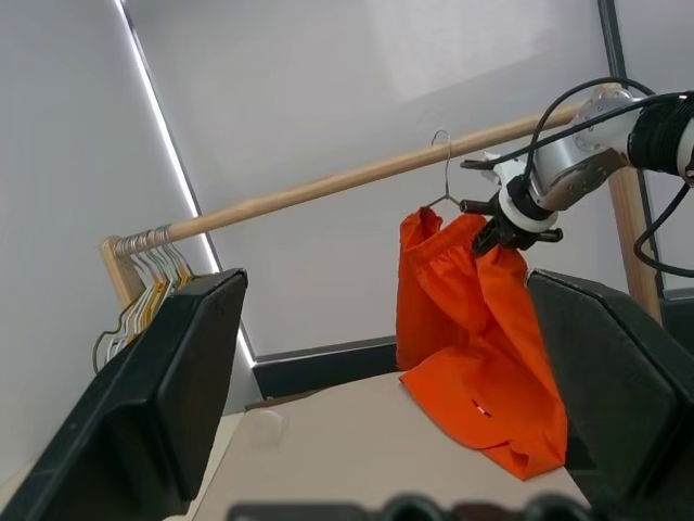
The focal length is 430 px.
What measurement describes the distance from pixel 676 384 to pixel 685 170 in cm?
33.9

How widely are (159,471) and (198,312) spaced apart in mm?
26

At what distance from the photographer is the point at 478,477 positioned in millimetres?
412

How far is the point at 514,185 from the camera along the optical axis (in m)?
0.452

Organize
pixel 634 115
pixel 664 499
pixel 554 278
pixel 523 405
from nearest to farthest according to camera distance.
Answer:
pixel 664 499
pixel 554 278
pixel 634 115
pixel 523 405

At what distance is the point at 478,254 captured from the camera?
0.530m

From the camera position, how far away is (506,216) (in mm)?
463

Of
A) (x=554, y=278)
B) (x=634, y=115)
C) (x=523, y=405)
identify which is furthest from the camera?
(x=523, y=405)

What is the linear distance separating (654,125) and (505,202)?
155 mm

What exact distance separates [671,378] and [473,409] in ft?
1.597

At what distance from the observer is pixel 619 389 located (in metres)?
0.070

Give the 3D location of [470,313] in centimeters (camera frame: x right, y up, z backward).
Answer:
(17.0, -7.2, -59.0)

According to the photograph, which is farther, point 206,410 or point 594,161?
point 594,161

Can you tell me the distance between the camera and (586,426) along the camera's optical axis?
0.264 feet

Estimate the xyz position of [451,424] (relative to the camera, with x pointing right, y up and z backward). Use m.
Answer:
(0.123, -0.193, -0.498)

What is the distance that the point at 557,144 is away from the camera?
403mm

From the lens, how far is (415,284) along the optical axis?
657mm

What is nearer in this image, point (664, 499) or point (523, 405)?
point (664, 499)

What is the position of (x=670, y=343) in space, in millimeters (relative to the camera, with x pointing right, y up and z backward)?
(52, -13, -68)

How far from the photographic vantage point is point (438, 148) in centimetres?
57.4

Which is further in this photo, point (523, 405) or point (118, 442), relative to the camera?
point (523, 405)

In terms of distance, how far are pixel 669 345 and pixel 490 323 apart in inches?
21.31

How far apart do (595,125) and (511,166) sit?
0.109 metres
